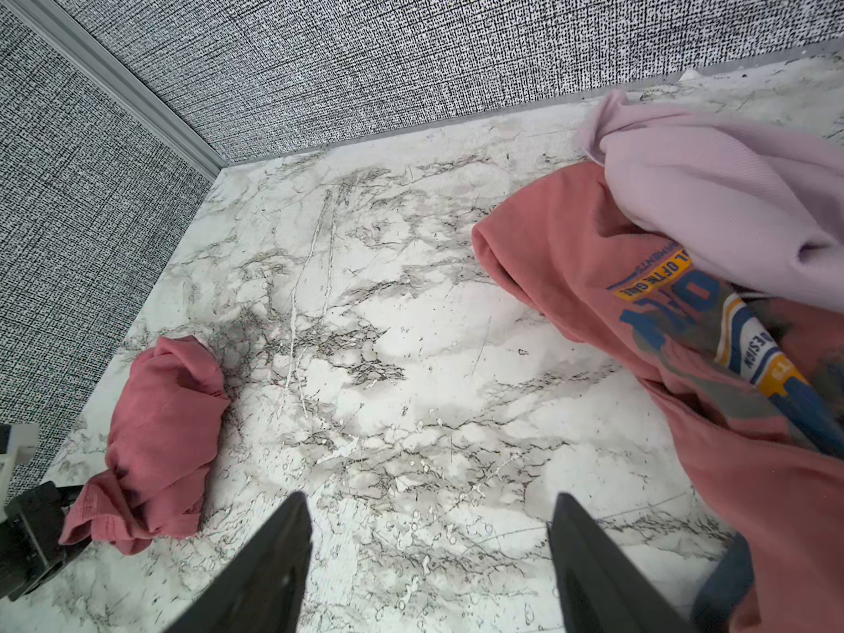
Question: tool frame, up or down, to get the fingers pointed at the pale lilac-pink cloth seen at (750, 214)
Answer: up

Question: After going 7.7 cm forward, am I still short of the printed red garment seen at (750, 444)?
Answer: no

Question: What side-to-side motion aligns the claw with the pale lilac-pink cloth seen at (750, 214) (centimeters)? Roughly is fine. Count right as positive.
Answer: 14

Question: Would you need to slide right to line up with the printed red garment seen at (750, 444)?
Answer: yes

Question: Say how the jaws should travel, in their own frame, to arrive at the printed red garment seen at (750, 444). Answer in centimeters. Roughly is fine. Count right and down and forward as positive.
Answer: (13, 3, 5)

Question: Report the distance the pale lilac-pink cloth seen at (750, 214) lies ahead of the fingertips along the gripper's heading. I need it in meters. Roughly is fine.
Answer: 0.10

